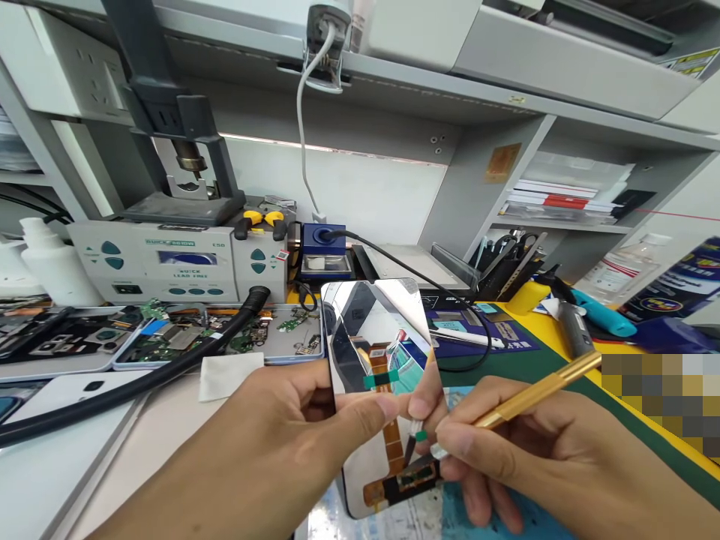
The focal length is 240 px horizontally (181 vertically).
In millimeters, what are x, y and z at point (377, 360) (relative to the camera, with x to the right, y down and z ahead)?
(11, 75, 148)

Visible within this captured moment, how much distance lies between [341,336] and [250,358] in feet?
0.412

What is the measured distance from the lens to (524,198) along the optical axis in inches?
13.83

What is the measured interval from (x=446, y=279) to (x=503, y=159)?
23.8 centimetres

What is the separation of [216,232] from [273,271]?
77mm

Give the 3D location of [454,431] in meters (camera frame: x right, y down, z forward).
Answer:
(0.048, 0.109, 0.123)

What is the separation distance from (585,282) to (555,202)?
0.828 feet

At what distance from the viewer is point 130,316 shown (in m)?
0.261

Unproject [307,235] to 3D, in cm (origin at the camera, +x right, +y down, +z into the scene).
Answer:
(-8.3, -7.2, 38.2)

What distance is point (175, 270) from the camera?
25.1 centimetres

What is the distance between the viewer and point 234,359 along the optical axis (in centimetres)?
21.3

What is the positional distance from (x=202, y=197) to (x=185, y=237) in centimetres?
7.7

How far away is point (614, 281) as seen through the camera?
43.1 centimetres

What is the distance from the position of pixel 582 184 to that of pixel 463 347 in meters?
0.375

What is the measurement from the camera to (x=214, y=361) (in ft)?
0.676

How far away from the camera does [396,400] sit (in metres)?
0.140

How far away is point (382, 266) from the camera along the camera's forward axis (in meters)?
0.376

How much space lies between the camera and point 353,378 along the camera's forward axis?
5.82 inches
